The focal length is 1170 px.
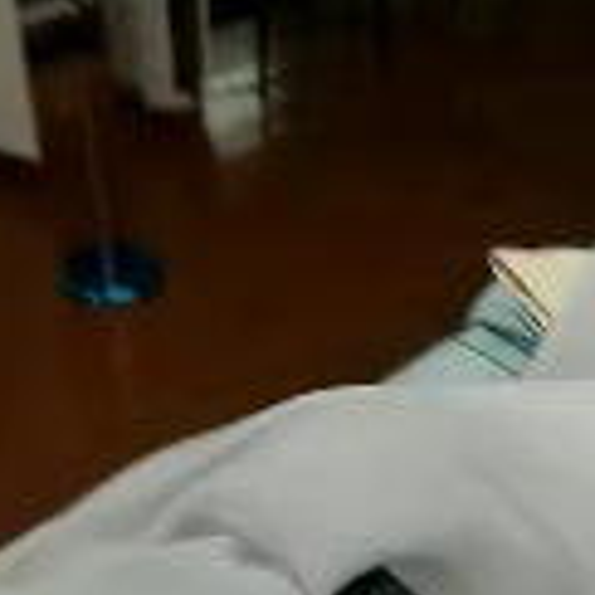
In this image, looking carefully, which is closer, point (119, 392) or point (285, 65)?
point (119, 392)

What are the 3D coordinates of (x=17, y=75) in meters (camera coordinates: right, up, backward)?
(-0.444, 0.351, -1.904)

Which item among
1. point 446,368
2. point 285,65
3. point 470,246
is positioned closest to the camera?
point 446,368

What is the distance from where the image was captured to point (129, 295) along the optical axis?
1.860 meters

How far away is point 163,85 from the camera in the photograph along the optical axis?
7.379 ft

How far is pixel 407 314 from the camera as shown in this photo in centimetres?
187.9

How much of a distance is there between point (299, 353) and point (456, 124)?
33.46 inches

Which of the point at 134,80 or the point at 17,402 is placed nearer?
the point at 17,402

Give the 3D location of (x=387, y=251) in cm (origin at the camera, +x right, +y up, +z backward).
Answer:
(15.5, 7.9, -202.5)

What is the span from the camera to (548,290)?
120.3 centimetres

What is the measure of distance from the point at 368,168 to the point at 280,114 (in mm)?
257

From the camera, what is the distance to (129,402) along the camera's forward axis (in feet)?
5.452

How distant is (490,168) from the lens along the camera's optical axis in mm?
2291

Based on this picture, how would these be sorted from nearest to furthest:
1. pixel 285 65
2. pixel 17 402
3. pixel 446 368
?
1. pixel 446 368
2. pixel 17 402
3. pixel 285 65

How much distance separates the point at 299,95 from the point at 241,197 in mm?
434

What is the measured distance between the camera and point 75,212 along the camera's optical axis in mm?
2043

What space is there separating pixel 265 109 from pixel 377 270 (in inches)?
23.20

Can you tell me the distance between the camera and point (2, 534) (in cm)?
145.3

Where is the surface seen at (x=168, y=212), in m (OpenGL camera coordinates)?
(-0.225, 0.148, -2.075)

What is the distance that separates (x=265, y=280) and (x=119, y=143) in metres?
0.509

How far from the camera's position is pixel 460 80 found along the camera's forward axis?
2.598 m

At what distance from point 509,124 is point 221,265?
0.812 m

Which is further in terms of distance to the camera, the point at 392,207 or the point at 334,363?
the point at 392,207
